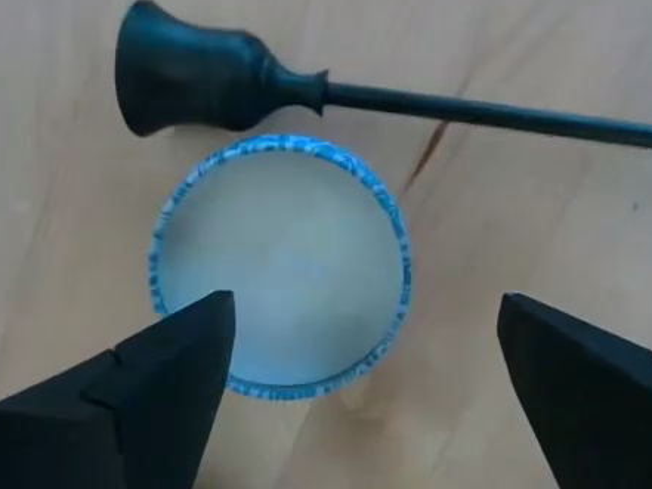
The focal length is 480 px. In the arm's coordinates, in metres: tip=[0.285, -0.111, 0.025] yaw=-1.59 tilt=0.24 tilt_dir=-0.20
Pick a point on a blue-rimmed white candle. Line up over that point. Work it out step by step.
Blue-rimmed white candle: at (280, 247)
Going straight down, the gripper lands at: (363, 309)
Offset right in the image ≈ -0.019 m
Offset up in the image ≈ 0.015 m
Image right, in the arm's axes = (cos(yaw), sin(yaw)) = (cos(-1.59), sin(-1.59)) = (-0.019, -1.000)
Image up, in the arm's axes = (-sin(yaw), cos(yaw)) = (1.000, -0.019)
Move = offset right × image right + offset up × image up = -0.019 × (-0.019, -1.000) + 0.015 × (1.000, -0.019) = (0.015, 0.019) m
New position = tip + move = (0.285, -0.111) + (0.015, 0.019) = (0.300, -0.092) m
Distance to move = √(0.015² + 0.019²) = 0.024 m
Lined up before moving (within 0.02 m)? 0.024 ≥ 0.02, so no
